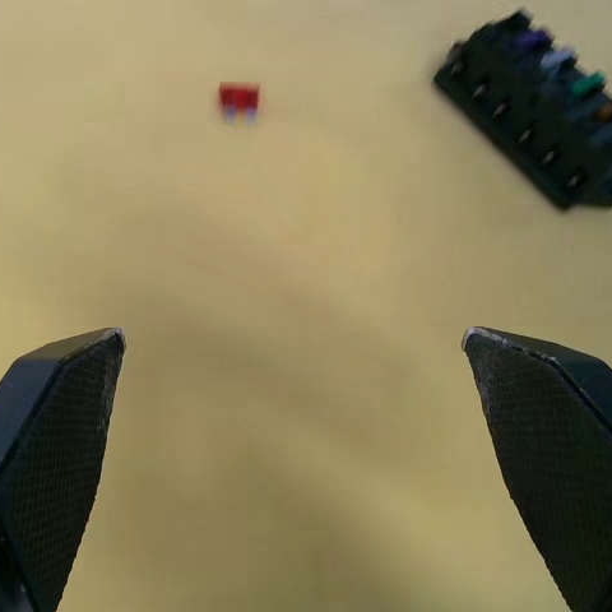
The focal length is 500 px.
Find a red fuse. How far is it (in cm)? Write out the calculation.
Position in the image: (237, 98)
Endpoints: (219, 100), (258, 100)
Size in pixels = 258 - 219 = 39 px
Actual size ≈ 1.8 cm
Distance = focal length · actual size / size in pixels = 500 · 1.8 / 39 = 23.1 cm
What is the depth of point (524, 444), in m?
0.08
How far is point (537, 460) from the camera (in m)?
0.08
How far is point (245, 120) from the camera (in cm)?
23.4
